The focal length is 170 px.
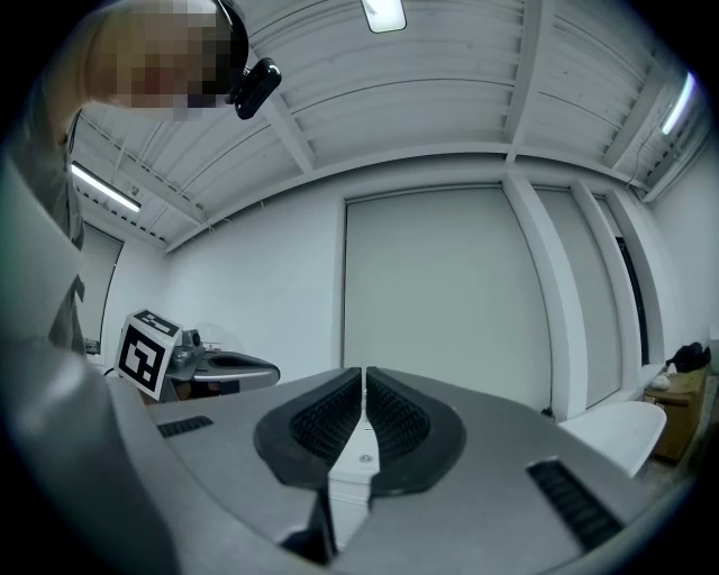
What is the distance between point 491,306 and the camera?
37.73 inches

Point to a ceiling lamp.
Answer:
(387, 12)

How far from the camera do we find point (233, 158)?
113.7 cm

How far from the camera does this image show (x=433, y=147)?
104.3 cm

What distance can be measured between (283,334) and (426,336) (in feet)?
3.109

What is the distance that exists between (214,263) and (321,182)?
4.860ft

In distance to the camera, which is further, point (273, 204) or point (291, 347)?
point (273, 204)

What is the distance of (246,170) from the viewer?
1.280 m

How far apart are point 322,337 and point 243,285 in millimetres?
911

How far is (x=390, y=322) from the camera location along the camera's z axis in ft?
3.589

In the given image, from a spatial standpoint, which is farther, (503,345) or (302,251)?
(302,251)

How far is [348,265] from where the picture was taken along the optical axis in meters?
1.278

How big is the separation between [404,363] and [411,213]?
3.672ft

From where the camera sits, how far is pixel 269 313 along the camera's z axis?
1.153 meters

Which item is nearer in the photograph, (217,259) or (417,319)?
(417,319)

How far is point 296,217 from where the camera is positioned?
1366mm

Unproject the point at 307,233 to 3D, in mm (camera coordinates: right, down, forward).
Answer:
(-432, -417, 1275)

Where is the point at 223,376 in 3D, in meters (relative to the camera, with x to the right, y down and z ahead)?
(-0.153, 0.101, 0.142)
